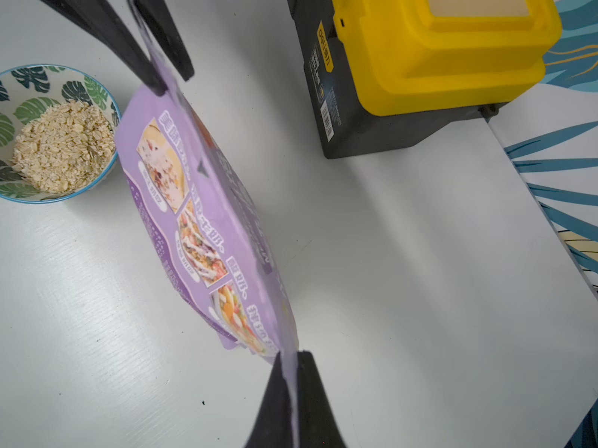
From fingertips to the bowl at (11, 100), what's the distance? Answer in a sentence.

The fingertips are 0.332 metres from the bowl at (11, 100).

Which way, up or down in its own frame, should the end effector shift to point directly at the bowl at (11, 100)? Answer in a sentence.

In the tool frame, the vertical direction toward the bowl at (11, 100) is up.

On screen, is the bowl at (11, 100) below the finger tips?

No.

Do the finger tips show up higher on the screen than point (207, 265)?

No.

